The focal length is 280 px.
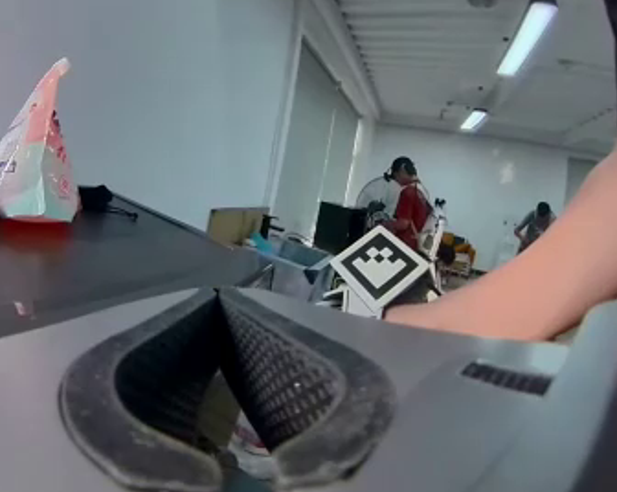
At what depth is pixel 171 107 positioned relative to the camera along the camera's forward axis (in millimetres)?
912

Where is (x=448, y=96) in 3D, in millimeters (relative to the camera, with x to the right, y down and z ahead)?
(2271, -2076, 3841)

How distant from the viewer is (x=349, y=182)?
4802 millimetres

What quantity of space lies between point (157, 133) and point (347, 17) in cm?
243.4

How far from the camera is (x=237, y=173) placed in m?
1.506

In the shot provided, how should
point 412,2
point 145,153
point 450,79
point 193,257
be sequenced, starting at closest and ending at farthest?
point 193,257 < point 145,153 < point 412,2 < point 450,79

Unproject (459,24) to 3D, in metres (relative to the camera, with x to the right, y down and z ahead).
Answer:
(1.582, -1.867, 2.052)

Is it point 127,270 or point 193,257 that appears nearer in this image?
point 127,270

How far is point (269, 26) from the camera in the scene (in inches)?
53.18

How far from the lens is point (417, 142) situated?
15.184 feet

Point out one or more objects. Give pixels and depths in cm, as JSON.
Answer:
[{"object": "pink packet", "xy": [33, 158], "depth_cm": 21.0}]

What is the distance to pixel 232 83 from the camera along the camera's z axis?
1.208 metres

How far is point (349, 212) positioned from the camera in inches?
106.12

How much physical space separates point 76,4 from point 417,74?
392.1 centimetres

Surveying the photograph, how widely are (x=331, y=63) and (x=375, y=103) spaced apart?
1873 mm

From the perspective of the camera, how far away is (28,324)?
0.124 m

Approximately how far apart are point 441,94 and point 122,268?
477.5 cm

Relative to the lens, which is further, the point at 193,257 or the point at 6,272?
the point at 193,257
